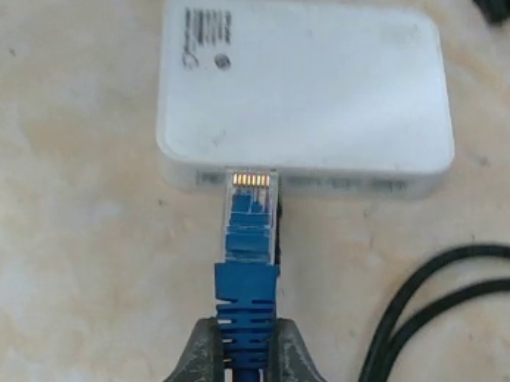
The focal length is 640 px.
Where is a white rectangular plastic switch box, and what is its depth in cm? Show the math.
Location: (303, 85)
Edge pixels: (160, 90), (447, 102)
Apparent size = √((447 − 160)² + (102 − 90)²) = 287 px
Actual size ≈ 10.2 cm
Depth = focal length × actual size / apparent size = 640 × 10.2 / 287 = 22.7 cm
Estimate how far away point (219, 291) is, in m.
0.132
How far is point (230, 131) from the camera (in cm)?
21.3
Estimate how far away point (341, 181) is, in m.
0.222
